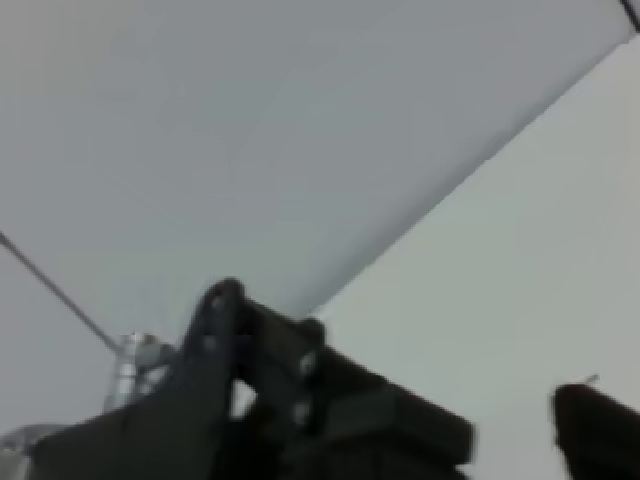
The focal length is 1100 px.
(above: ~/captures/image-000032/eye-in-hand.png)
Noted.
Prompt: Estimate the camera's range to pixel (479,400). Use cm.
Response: 56.4

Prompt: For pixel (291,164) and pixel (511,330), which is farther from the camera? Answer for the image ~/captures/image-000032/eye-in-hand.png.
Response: pixel (291,164)

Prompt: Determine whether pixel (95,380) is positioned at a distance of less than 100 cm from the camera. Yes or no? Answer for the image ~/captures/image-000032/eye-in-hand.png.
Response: Yes.

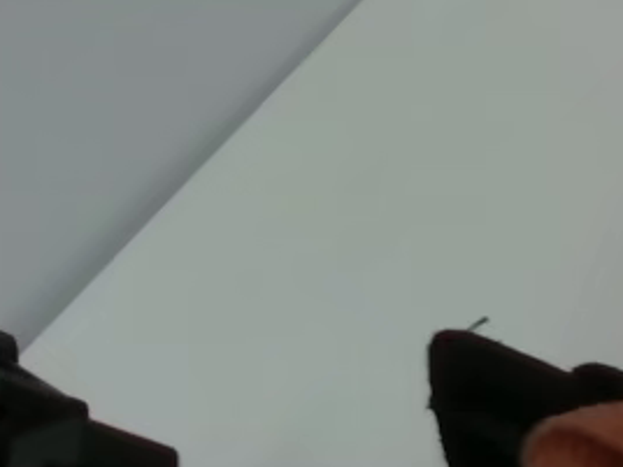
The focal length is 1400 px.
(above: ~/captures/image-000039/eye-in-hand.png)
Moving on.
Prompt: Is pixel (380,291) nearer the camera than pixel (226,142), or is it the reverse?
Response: pixel (380,291)

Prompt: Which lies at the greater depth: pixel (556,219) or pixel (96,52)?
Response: pixel (96,52)

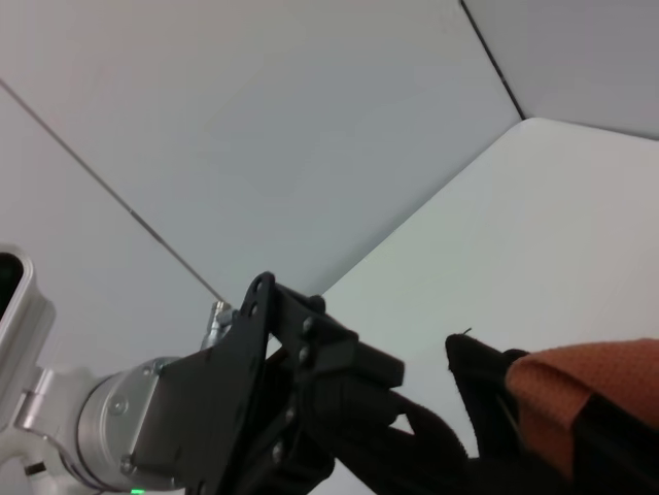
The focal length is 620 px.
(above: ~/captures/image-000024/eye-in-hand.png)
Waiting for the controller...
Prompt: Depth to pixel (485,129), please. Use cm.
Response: 72.9

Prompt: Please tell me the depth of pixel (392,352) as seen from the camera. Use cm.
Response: 56.7

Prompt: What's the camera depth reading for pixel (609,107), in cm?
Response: 57.7

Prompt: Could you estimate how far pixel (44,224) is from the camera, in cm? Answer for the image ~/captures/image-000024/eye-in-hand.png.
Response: 60.1

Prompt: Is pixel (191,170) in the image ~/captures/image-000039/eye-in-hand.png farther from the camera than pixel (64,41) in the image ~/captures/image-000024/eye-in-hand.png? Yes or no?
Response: Yes.

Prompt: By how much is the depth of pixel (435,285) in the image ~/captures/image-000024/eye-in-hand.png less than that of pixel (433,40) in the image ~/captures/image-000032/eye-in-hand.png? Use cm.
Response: 10.7

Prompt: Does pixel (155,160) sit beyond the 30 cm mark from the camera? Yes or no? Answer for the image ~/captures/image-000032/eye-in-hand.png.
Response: Yes.

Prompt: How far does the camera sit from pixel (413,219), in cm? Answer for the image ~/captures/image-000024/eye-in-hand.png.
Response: 70.5

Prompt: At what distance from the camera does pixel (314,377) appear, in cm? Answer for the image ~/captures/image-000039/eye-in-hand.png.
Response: 57.3

